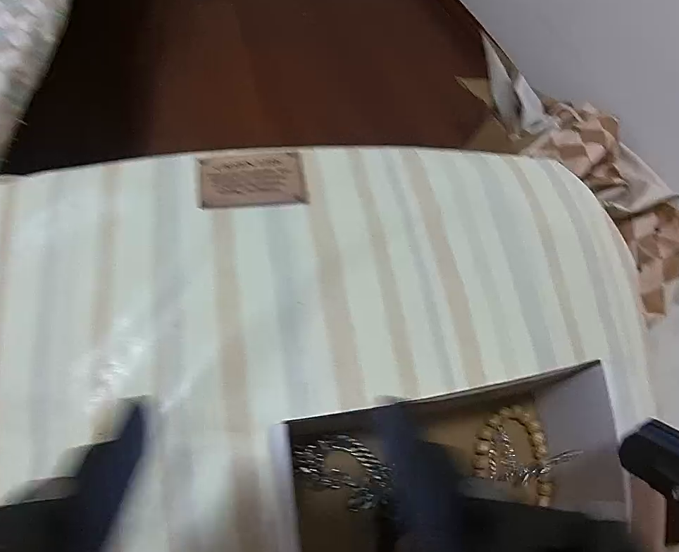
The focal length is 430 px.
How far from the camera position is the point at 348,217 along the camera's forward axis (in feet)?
0.980

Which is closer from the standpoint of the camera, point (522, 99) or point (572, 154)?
point (572, 154)

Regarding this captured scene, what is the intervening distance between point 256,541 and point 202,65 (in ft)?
3.625

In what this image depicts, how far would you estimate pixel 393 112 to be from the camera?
3.378 ft

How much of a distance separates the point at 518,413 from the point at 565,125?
671 millimetres

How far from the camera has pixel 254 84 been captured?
3.259 ft

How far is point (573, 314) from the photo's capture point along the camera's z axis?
0.301 metres

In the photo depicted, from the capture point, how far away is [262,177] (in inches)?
11.83

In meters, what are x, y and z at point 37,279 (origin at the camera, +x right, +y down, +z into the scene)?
(-0.199, 0.001, 0.236)

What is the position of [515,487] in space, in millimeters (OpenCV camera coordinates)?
(118, 131, 237)

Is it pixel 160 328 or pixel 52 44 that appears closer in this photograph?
pixel 160 328

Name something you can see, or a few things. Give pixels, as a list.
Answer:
- chain [341,464]

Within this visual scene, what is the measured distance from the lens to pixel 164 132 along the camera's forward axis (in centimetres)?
88.1

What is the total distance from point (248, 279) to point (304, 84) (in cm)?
89.7

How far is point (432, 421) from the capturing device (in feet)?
0.804

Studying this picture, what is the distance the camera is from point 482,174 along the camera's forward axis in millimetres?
338

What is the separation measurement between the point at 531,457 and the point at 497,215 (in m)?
0.180

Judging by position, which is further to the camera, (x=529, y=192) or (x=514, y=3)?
(x=514, y=3)
